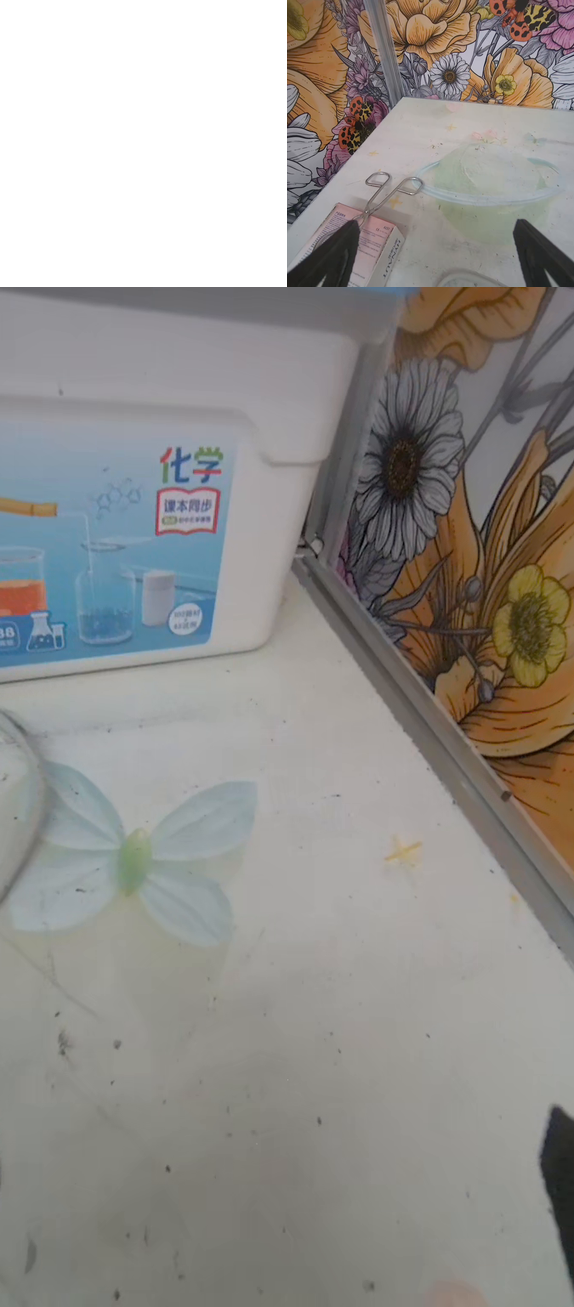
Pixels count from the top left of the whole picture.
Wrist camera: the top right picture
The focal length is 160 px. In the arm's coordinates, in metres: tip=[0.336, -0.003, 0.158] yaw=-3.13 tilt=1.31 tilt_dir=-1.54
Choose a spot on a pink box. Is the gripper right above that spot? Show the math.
Pink box: at (373, 238)
Spot straight below the gripper: (449, 283)
Gap right in the image ≈ -0.093 m
Gap up in the image ≈ 0.035 m
Image right, in the arm's axes = (cos(yaw), sin(yaw)) = (cos(-3.13), sin(-3.13)) = (-1.000, -0.012)
Image up, in the arm's axes = (-sin(yaw), cos(yaw)) = (0.012, -1.000)
Move = gap right · image right + gap up · image up = -0.093 · (-1.000, -0.012) + 0.035 · (0.012, -1.000) = (0.093, -0.034) m
Target = tip + move = (0.336, -0.003) + (0.093, -0.034) = (0.429, -0.037) m
Distance to move = √(0.093² + (-0.034)²) = 0.099 m
Lined up (within 0.02 m)? 0.099 ≥ 0.02, so no
